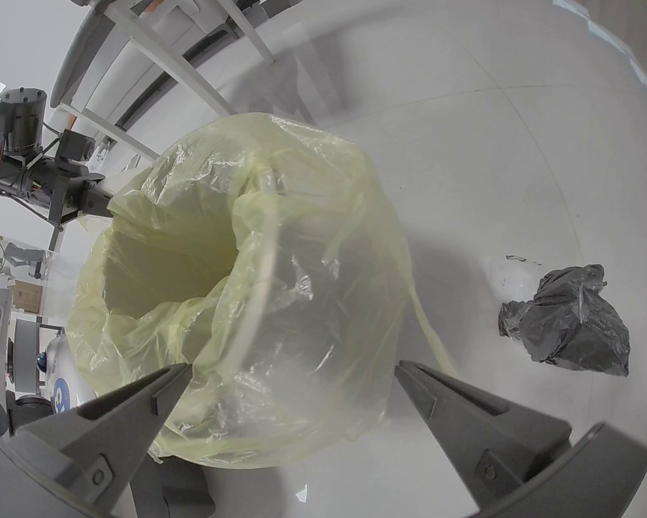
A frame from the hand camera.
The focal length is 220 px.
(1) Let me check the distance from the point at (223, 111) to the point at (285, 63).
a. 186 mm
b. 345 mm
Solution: b.
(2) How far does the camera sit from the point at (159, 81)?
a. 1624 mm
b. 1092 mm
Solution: b.
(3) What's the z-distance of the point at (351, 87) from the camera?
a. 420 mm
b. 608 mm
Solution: a.
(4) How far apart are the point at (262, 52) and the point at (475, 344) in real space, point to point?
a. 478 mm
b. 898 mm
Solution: b.
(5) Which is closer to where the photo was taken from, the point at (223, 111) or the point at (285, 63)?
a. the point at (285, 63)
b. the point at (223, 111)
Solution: b.
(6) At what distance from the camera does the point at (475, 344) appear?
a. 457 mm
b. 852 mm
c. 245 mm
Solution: c.
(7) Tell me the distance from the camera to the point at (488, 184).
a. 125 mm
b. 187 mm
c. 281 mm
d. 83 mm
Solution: c.
